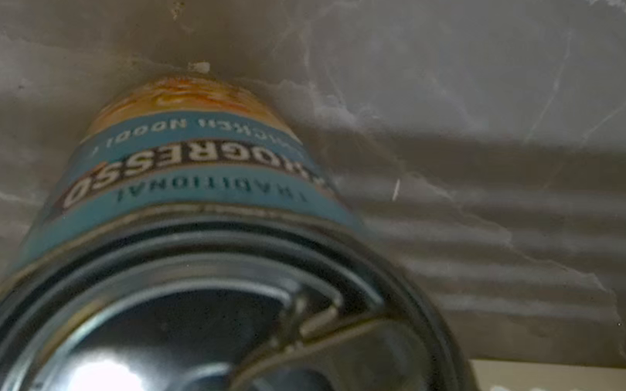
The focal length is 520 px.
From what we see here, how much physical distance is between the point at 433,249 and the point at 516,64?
70mm

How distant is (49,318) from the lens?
0.203 feet

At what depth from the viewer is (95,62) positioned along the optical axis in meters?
0.166

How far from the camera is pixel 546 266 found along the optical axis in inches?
8.96

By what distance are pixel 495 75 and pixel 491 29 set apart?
0.015 m

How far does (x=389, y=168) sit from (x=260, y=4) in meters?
0.074

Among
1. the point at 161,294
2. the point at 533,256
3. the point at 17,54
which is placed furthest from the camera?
the point at 533,256

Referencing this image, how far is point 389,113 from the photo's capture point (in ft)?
0.648

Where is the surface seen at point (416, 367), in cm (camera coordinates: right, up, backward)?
(1.2, -2.0, -7.5)

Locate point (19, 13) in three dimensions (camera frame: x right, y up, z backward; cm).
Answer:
(-10.0, 5.8, -15.5)

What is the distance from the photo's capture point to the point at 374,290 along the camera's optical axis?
0.248ft

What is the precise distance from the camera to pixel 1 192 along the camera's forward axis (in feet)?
0.566

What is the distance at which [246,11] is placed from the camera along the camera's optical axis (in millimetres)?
174

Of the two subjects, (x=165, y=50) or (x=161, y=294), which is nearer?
(x=161, y=294)

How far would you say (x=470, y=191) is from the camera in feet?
0.697

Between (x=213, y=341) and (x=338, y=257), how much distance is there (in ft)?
0.064

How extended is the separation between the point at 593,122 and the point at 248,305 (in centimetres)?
18.6

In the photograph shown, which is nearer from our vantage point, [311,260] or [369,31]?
[311,260]

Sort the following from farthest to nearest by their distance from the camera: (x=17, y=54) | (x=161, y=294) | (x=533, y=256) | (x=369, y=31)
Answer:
(x=533, y=256), (x=369, y=31), (x=17, y=54), (x=161, y=294)

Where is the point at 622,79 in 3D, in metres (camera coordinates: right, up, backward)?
(0.108, 0.042, -0.214)

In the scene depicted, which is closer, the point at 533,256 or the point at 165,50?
the point at 165,50

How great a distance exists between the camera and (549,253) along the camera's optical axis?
226 mm
